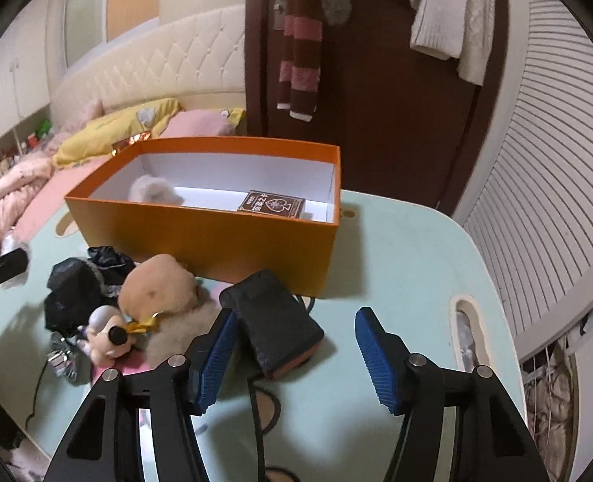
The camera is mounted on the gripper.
**Which is farther from the spot the photo was taken from, the white fluffy ball at 154,191 or the small doll at 107,333? Answer in a sentence.**
The white fluffy ball is further.

**What distance is pixel 277,71 from the camera at, in cm? Tell me briefly.**
About 64.2 cm.

**Tell me the distance from the camera to the tan plush toy at 158,289. [cm] Tell me briefly.**
Maybe 13.0 cm.

**Less than 6 cm from the camera: is that where the black pouch at 272,321 is? Answer yes or no.**
No.

